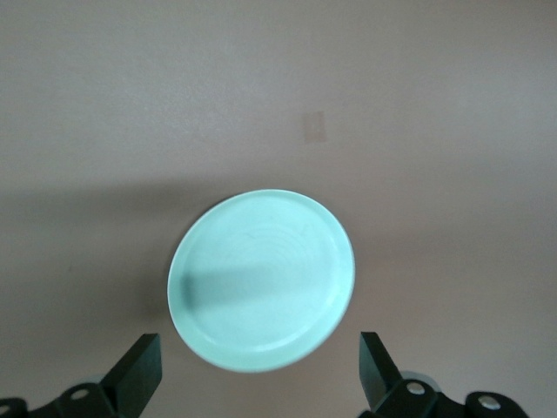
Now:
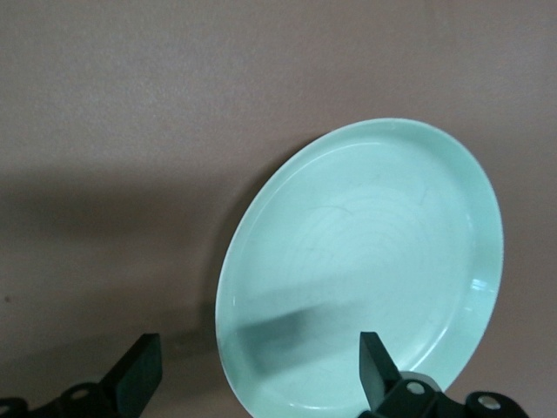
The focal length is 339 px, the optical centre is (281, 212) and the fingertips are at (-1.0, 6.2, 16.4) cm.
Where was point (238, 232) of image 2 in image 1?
[183, 243]
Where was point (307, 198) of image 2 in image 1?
[226, 228]
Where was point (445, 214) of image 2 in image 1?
[318, 240]
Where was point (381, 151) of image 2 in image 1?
[275, 204]
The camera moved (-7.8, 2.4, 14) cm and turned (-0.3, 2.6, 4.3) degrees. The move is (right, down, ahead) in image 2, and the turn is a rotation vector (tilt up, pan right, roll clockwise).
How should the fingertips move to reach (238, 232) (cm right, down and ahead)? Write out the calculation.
Same point in image 1: (183, 243)
Lens distortion: small
Without the rotation = (183, 243) rotated by (0.3, -2.6, -4.3) degrees = (169, 250)
Parallax in x = 169 - 238 = -69 px
Pixels from centre = 169 - 281 = -112 px
Depth = (focal length × move right - pixels from centre × move ahead) / parallax = (339 × (-7.8) - (-112) × 14) / (-69) = (-2644.2 - (-1568)) / (-69) = -1076.2 / (-69) = 15.6 cm
Right of the camera = (x - centre x) × depth / focal length = (238 - 281) × 15.6 / 339 = -2.0 cm
Down from the camera = (y - centre y) × depth / focal length = (232 - 212) × 15.6 / 339 = 0.9 cm
Offset = (right, down, depth) - fingertips = (-2.0, 0.9, 15.6) - (-1.0, 6.2, 16.4) = (-1.0, -5.3, -0.8) cm
Between the fingers? no
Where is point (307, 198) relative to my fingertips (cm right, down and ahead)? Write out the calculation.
Same point in image 1: (226, 228)
Lens distortion: small
Without the rotation = (226, 228) rotated by (0.3, -2.6, -4.3) degrees = (211, 231)
Parallax in x = 211 - 307 = -96 px
Pixels from centre = 211 - 281 = -70 px
Depth = (focal length × move right - pixels from centre × move ahead) / parallax = (339 × (-7.8) - (-70) × 14) / (-96) = (-2644.2 - (-980)) / (-96) = -1664.2 / (-96) = 17.3 cm
Right of the camera = (x - centre x) × depth / focal length = (307 - 281) × 17.3 / 339 = 1.3 cm
Down from the camera = (y - centre y) × depth / focal length = (198 - 212) × 17.3 / 339 = -0.7 cm
Offset = (right, down, depth) - fingertips = (1.3, -0.7, 17.3) - (-1.0, 6.2, 16.4) = (2.3, -6.9, 0.9) cm
Between the fingers? no
